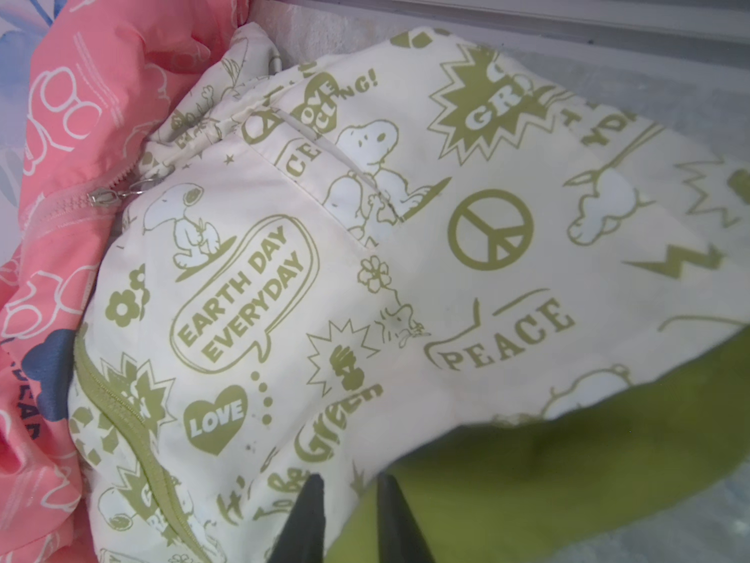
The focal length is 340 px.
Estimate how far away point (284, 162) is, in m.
0.16
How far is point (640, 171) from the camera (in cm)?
11.1
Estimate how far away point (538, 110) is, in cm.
12.8
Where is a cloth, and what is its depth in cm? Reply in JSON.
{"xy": [421, 245], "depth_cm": 14.4}
